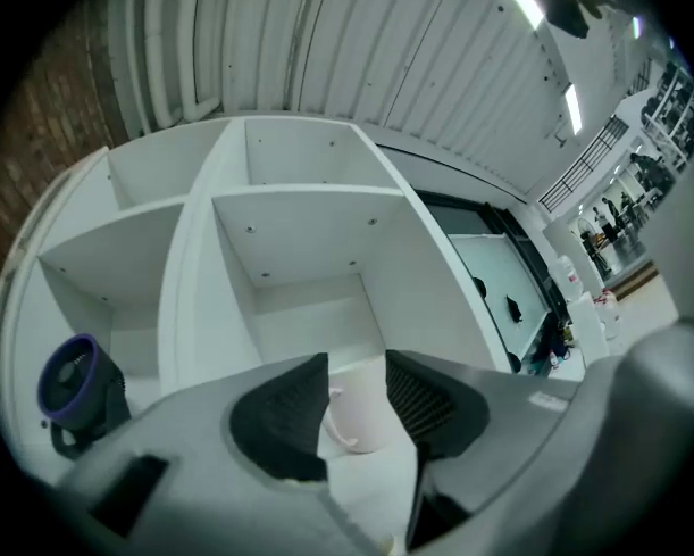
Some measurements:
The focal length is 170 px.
The scene depth at pixel x=490, y=234 is 1718 mm.
The range from the camera to pixel x=320, y=249 is 301 mm.
Relative to the camera, pixel x=360, y=375 sits at a depth of 320 mm.
The estimated depth of pixel x=408, y=326 from the camera is 280 mm.
The distance from the camera to pixel x=435, y=252 is 203 mm.
